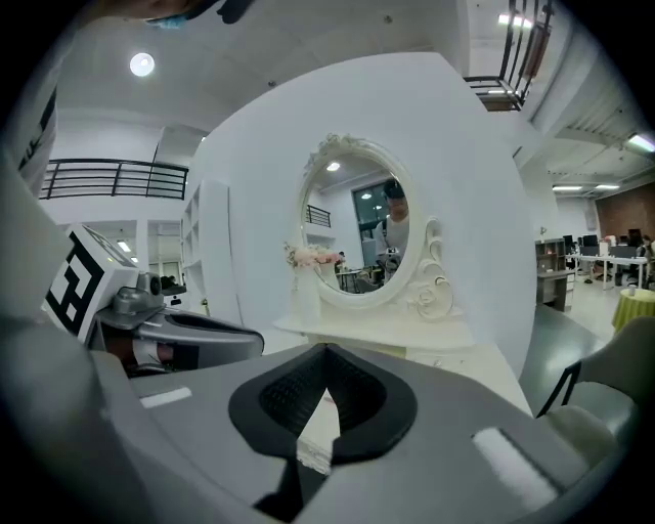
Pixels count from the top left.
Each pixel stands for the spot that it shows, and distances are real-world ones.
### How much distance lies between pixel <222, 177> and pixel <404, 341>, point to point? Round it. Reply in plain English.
Roughly 189 cm.

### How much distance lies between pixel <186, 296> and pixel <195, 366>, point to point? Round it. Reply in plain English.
Roughly 237 cm.

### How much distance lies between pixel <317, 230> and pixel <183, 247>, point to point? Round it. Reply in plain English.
Roughly 165 cm.

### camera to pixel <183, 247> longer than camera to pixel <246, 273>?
Yes.

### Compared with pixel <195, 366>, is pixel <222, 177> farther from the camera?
Yes.

